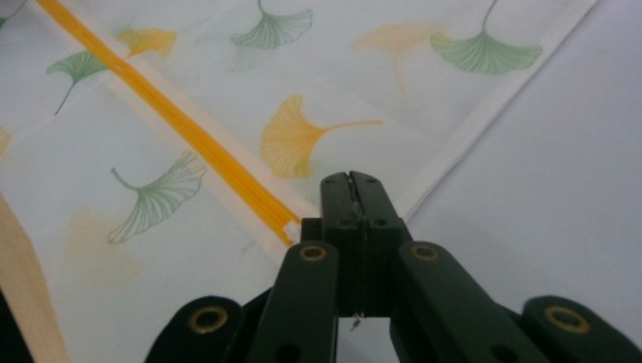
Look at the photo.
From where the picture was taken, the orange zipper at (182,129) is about 18.4 cm away.
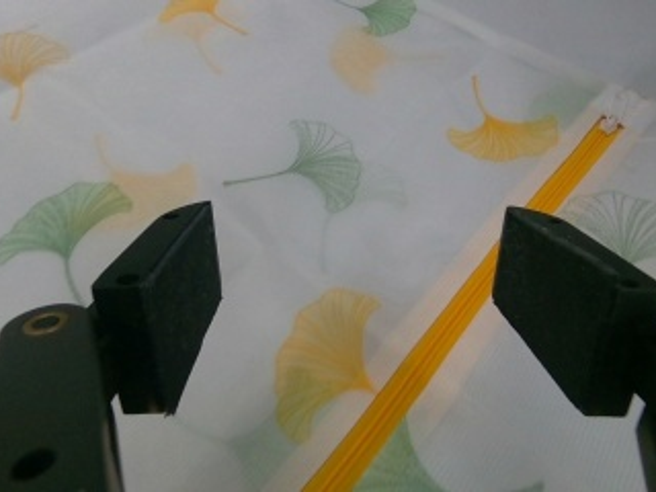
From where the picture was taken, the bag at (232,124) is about 21.4 cm away.
